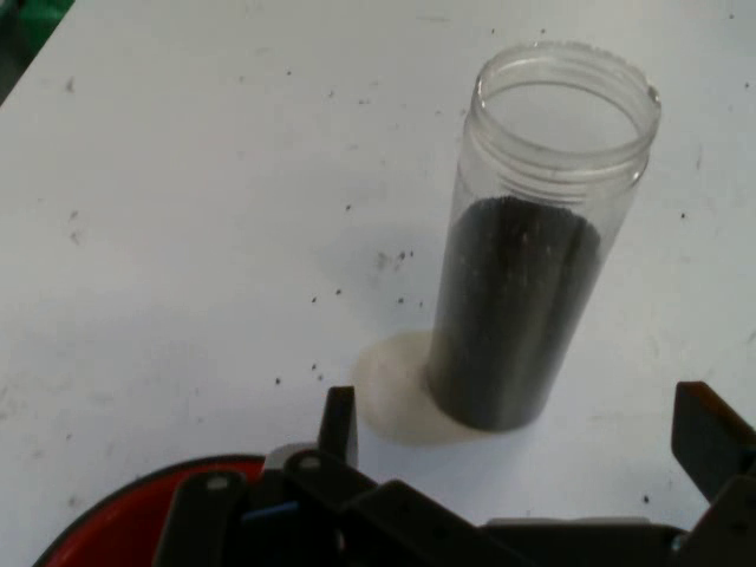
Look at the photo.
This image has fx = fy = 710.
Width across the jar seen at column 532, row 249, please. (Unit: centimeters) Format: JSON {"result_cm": 6.0}
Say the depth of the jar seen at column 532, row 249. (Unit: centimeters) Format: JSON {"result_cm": 25.0}
